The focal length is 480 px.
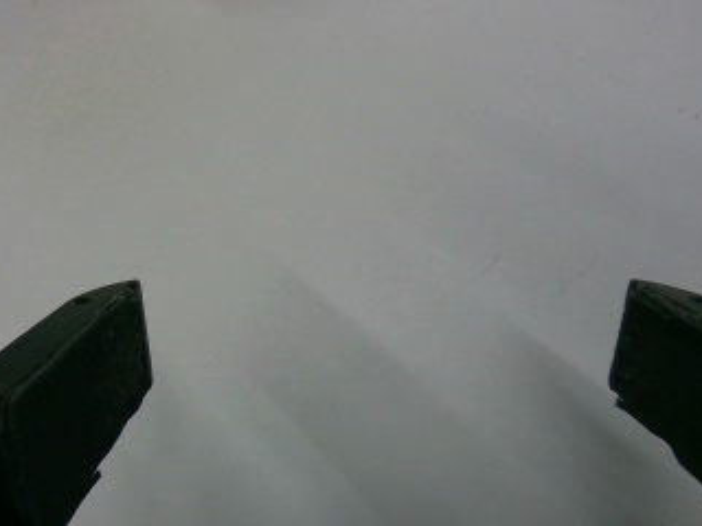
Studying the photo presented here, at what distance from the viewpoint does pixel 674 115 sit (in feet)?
0.499

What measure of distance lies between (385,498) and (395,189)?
0.087 meters

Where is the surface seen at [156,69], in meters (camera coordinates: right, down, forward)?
(-0.079, -0.079, 0.191)

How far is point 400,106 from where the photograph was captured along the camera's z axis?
166mm

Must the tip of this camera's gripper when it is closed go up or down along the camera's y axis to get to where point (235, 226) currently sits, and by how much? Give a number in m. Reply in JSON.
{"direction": "up", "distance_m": 0.020}

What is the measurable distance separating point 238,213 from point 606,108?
0.405 feet

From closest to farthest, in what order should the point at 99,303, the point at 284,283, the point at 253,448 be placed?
1. the point at 99,303
2. the point at 253,448
3. the point at 284,283

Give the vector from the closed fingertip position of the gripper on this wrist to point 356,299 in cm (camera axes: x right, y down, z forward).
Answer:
(-0.3, 0.2, 2.0)

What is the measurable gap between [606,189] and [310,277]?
9.0 centimetres

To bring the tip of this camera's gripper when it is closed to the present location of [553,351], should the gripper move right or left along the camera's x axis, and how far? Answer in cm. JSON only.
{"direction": "right", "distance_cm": 4.6}

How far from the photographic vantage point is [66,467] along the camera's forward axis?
6.5 cm

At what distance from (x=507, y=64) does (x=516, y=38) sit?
14 mm

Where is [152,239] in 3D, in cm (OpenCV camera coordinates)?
(-6.3, -0.7, 15.0)

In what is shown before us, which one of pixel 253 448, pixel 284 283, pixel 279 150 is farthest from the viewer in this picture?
pixel 279 150

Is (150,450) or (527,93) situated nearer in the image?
(150,450)

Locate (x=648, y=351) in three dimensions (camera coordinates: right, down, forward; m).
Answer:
(0.050, 0.015, 0.081)

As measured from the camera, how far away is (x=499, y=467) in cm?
10.9

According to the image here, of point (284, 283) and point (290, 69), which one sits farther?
point (290, 69)

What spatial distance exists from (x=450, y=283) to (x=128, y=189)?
112mm

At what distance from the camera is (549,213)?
0.140m

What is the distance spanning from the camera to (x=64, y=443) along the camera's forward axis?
0.065 meters

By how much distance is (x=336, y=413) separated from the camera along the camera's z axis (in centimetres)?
11.8

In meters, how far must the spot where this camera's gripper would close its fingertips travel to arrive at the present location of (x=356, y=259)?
0.028

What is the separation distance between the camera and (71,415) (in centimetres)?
6.7

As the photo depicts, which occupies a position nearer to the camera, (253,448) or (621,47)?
(253,448)

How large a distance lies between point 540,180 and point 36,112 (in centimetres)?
19.2

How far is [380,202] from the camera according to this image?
14.7 centimetres
